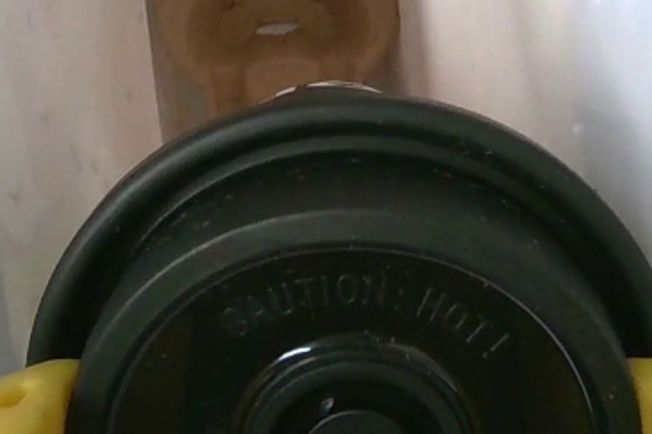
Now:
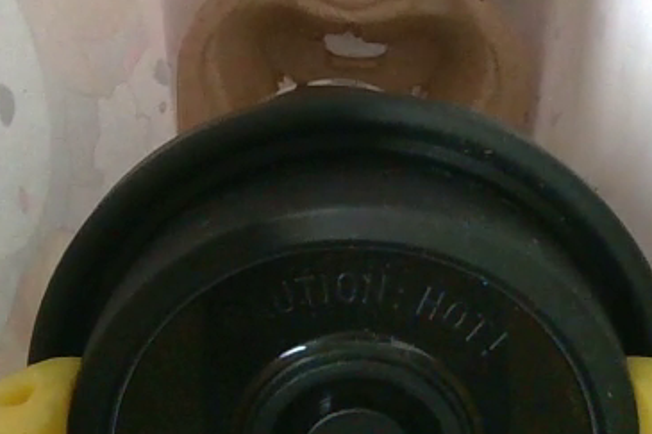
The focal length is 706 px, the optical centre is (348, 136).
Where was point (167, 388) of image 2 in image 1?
moved
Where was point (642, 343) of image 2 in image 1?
on the gripper
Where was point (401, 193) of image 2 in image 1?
on the gripper
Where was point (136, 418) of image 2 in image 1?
moved
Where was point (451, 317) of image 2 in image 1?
moved
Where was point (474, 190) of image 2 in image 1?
on the gripper
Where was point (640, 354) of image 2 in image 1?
on the gripper
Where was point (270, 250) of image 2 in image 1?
moved
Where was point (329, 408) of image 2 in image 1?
moved
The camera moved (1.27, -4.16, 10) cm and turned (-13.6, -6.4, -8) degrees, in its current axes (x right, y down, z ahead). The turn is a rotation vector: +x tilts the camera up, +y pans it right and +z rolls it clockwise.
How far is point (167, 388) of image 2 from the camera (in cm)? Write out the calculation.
Match in image 1: it moved, so can't triangulate
Depth ≈ 8.0 cm
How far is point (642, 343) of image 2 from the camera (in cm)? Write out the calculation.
Match in image 1: it moves with the camera, so can't triangulate
Depth ≈ 9.4 cm
